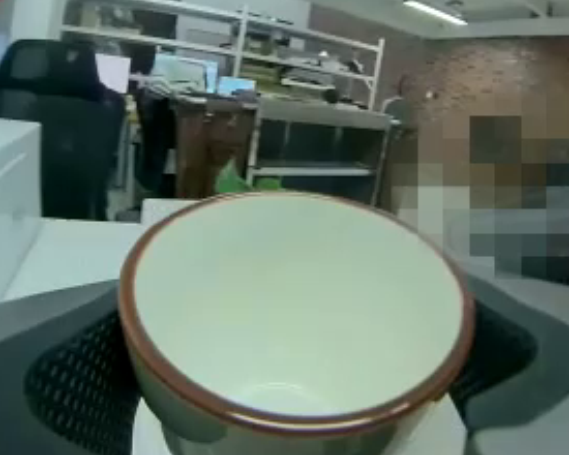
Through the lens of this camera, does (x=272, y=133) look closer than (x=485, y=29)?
Yes

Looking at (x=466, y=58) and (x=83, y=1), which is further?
(x=466, y=58)

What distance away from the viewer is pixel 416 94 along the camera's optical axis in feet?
16.79

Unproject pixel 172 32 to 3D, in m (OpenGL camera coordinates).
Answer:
(-1.792, 2.929, -3.993)

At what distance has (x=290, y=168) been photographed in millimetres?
1421

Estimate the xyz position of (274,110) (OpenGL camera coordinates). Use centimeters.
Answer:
(-4.3, 46.9, -119.7)

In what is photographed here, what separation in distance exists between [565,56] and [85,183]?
4.94 metres

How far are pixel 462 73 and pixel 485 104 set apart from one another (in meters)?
0.70

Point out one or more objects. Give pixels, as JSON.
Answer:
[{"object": "cup", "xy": [296, 321]}]

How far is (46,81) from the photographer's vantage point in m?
0.76

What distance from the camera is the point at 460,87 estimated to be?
428.2 cm

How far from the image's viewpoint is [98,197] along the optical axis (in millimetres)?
954

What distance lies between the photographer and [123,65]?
240.8cm

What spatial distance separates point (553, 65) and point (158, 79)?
459.6 cm

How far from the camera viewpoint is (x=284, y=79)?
3.35m

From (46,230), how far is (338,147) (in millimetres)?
1632

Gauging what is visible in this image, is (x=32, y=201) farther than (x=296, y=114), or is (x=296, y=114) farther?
(x=296, y=114)

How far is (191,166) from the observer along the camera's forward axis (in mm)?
1227
